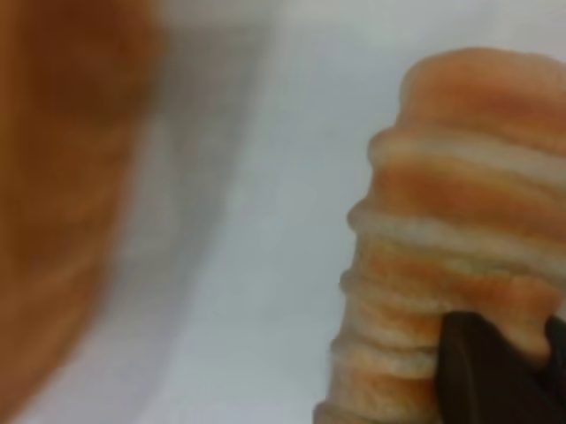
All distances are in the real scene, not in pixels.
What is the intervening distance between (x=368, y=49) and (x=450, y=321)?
3.73 inches

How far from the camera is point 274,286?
0.622 feet

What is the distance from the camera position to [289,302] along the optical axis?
0.619ft

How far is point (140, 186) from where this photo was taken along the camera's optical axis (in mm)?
197

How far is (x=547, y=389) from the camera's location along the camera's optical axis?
0.357 feet

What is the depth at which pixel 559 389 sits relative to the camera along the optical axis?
10.6cm

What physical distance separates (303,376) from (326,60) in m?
0.108

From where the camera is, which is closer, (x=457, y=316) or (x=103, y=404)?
(x=457, y=316)

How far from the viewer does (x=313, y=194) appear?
0.182 meters

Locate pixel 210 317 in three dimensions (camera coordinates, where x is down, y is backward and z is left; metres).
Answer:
(0.037, -0.197, 0.025)

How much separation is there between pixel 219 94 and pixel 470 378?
12.7 cm

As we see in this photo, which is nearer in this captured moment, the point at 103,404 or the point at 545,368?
the point at 545,368

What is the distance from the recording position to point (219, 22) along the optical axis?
182 millimetres

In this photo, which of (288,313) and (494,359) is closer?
(494,359)

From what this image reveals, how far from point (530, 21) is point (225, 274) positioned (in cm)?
12.7

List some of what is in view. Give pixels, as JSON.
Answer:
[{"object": "bread", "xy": [451, 230]}]

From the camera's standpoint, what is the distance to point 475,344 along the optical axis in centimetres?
10.6

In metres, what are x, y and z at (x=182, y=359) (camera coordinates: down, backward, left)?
(0.053, -0.200, 0.035)
